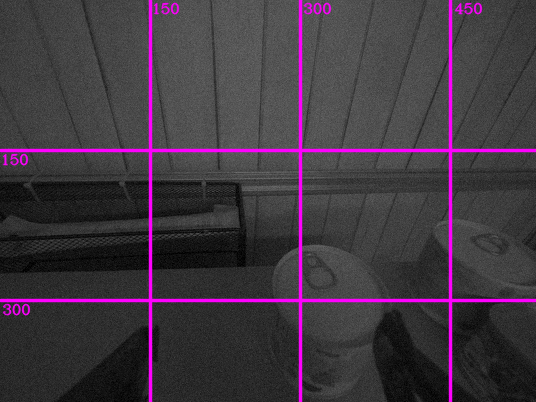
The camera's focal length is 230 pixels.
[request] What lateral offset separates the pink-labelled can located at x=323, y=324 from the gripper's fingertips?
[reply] 3.6 cm to the right
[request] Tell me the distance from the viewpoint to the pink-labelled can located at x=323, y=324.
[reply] 12.8 cm
